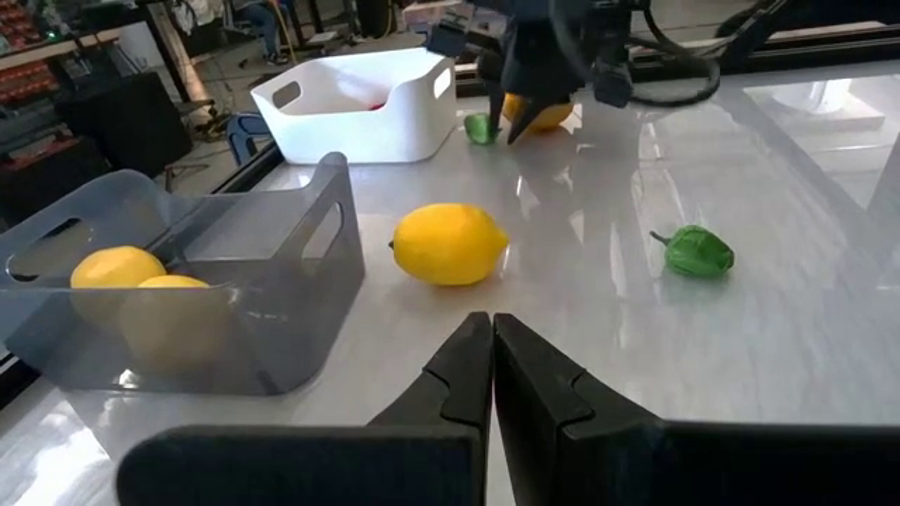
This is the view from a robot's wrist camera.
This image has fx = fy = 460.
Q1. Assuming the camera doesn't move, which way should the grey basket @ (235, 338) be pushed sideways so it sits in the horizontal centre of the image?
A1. right

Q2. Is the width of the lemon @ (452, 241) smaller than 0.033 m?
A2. no

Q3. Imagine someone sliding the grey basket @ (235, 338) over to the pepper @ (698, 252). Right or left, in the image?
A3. right

